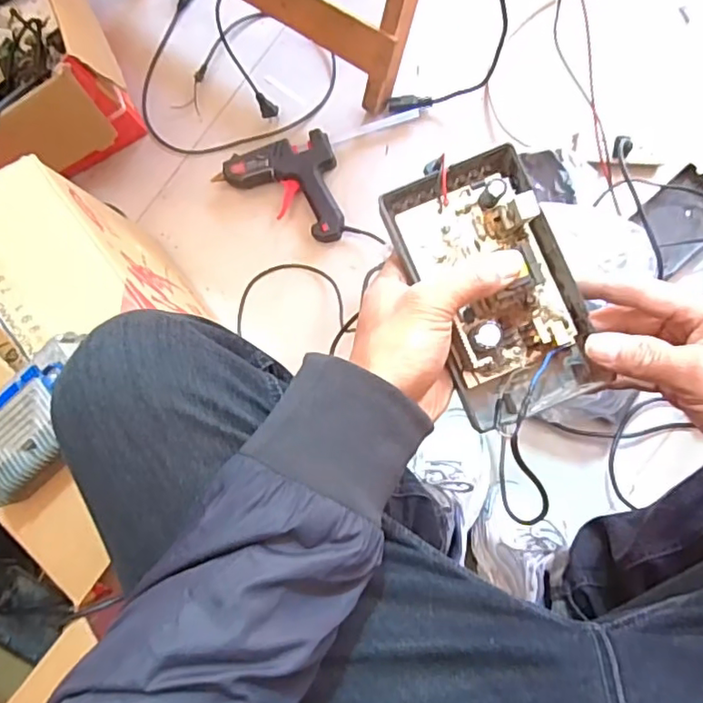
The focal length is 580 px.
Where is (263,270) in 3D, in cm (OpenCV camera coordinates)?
(-12.9, -12.0, 85.6)

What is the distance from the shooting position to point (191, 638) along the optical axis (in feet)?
0.86

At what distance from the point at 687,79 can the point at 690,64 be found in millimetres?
20

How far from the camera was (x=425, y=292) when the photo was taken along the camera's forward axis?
1.116 feet

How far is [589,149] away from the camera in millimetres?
763

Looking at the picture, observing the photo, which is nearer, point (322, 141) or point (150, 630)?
point (150, 630)

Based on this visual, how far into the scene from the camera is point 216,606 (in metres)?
0.27

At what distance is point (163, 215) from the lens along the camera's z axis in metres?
0.89

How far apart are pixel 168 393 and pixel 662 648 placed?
329mm

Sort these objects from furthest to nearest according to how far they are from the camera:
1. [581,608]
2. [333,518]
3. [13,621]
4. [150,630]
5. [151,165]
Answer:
[151,165] → [13,621] → [581,608] → [333,518] → [150,630]

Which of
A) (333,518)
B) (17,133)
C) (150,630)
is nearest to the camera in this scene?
(150,630)

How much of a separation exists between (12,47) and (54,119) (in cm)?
26.9

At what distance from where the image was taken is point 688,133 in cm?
75.7

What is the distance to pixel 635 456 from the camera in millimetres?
757

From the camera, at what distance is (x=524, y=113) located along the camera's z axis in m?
0.81

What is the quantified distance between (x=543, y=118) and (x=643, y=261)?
0.825 feet

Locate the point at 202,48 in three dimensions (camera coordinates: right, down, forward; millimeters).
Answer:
(-227, -460, 882)

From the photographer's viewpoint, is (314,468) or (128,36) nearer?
(314,468)

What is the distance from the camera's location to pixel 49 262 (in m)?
0.58

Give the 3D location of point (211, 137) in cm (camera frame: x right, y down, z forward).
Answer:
(-21.3, -32.5, 88.4)

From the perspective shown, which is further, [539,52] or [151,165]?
[151,165]

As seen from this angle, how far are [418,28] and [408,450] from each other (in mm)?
737

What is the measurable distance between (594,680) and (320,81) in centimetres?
81.4
